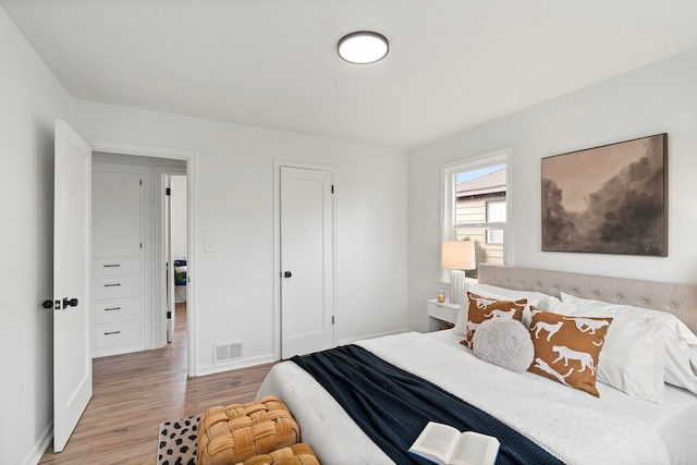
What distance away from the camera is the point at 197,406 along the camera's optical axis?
2701mm

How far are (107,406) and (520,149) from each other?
4.04 m

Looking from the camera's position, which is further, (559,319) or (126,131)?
(126,131)

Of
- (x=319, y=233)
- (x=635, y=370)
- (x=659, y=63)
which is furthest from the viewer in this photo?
(x=319, y=233)

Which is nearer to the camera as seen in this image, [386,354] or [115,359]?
[386,354]

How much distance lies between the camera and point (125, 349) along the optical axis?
3953 millimetres

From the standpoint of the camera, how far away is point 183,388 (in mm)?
3037

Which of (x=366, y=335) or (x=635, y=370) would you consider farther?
(x=366, y=335)

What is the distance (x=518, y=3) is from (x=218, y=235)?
2.94 m

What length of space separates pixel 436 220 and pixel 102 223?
3795 mm

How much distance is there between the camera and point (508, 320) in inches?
84.6

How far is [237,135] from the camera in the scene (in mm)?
3467

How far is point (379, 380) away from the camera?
1879 mm

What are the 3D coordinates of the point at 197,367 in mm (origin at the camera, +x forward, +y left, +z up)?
(3277, 1440, -1289)

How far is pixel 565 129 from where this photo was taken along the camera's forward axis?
2678 millimetres

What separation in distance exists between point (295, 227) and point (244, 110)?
4.24ft

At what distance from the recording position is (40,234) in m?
2.19

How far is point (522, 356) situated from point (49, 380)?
9.97 ft

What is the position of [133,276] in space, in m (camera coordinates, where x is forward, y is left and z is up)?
(3.99, 2.50, -0.51)

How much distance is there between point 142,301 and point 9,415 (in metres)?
2.38

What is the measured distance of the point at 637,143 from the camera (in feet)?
7.38

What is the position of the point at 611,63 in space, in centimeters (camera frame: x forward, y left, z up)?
(221, -170, 109)

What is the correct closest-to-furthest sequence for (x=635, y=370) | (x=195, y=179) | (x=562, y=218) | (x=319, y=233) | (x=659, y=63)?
(x=635, y=370) < (x=659, y=63) < (x=562, y=218) < (x=195, y=179) < (x=319, y=233)
